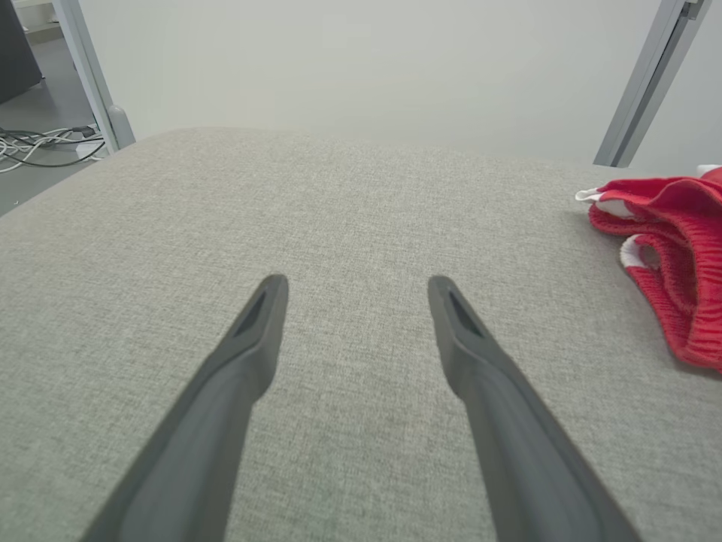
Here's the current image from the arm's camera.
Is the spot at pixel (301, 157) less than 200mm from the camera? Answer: no
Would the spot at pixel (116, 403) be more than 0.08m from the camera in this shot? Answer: yes
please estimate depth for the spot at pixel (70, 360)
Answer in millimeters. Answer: 172mm
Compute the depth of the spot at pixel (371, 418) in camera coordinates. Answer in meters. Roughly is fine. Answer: 0.15m
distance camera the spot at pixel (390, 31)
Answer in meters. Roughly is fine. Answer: 0.56m
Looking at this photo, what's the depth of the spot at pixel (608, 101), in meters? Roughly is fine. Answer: 0.54m
